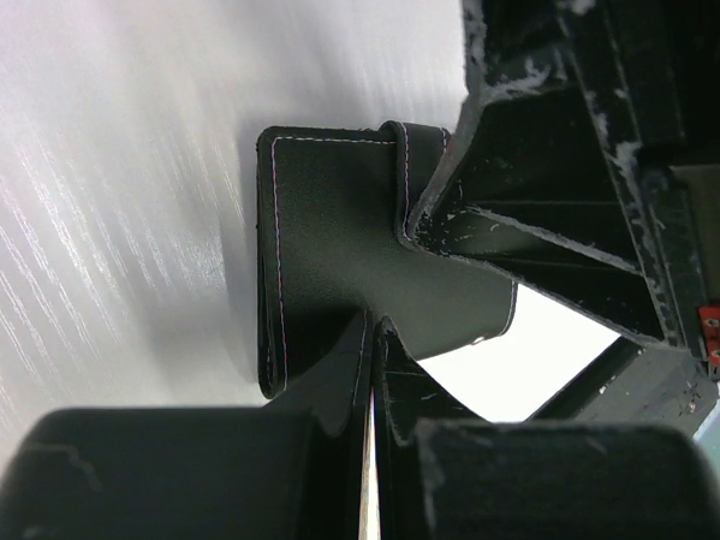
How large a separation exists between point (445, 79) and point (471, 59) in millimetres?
108

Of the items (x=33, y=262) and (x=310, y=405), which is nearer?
(x=310, y=405)

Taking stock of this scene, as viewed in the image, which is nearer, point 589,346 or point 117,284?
point 117,284

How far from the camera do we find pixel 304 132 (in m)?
0.131

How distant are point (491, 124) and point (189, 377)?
103mm

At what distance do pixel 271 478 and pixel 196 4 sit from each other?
0.125 metres

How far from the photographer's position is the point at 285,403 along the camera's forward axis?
8.0 centimetres

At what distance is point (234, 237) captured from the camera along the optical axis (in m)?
0.134

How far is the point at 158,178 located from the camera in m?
0.120

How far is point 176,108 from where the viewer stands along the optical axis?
120 millimetres

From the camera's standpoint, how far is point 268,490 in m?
0.031

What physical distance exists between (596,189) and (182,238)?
3.96 inches

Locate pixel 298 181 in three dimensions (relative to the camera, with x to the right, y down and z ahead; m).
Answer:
(-0.017, -0.025, 0.130)

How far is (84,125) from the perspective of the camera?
0.358ft

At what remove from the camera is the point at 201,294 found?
13.1cm

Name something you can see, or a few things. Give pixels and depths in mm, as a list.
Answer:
- card holder [326,218]: 137 mm

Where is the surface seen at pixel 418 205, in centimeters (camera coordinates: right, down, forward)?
(1.7, -1.9, 13.4)

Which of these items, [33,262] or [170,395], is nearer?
[33,262]
